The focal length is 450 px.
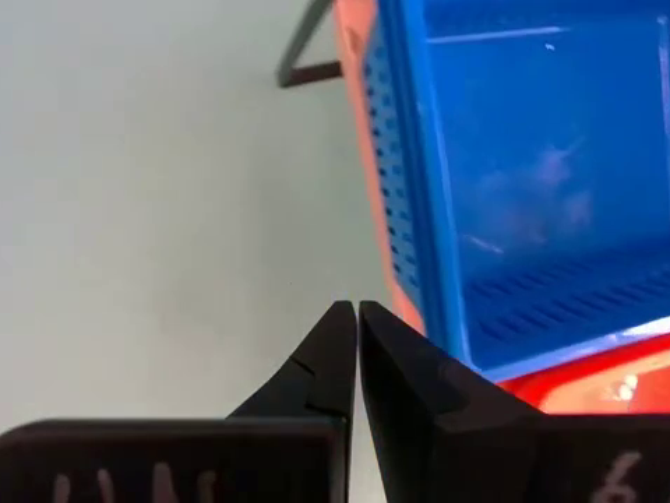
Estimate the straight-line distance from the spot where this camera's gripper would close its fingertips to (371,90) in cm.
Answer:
10.0

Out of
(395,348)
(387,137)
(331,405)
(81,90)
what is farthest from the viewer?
(81,90)

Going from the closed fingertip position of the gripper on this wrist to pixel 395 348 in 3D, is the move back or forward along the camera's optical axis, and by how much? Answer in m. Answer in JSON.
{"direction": "back", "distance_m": 0.028}

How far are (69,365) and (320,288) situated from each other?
0.582 feet

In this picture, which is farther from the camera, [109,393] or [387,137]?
[109,393]

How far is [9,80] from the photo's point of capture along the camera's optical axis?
0.890ft

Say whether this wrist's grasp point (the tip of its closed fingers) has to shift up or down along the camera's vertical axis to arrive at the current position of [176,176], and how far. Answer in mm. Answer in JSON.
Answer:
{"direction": "up", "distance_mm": 69}

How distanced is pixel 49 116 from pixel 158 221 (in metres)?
0.092

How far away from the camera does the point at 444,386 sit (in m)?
0.068

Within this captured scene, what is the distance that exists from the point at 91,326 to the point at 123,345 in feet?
0.080

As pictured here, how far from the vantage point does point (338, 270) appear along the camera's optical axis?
339mm

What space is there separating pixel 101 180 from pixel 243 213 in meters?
0.094

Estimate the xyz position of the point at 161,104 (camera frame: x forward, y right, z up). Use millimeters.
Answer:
(296, -114, 97)

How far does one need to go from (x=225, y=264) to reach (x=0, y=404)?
0.170 m

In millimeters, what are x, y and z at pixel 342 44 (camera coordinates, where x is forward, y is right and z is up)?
(180, 3, 82)

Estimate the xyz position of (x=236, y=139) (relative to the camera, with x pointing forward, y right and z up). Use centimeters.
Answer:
(31.1, -6.8, 7.7)

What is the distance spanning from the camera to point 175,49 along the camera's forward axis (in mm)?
295

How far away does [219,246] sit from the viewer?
315 millimetres

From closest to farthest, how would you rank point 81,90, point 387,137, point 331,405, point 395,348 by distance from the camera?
point 331,405, point 395,348, point 387,137, point 81,90

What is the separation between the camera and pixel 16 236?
0.281 m

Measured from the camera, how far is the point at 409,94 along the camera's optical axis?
5.71 inches

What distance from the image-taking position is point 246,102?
310 mm

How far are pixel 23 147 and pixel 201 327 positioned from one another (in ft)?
0.528

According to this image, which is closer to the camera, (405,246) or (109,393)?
(405,246)

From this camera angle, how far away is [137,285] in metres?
0.303

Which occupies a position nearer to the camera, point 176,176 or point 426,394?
point 426,394

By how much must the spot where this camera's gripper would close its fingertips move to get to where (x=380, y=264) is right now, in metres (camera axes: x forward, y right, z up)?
(0.237, 0.026, 0.008)
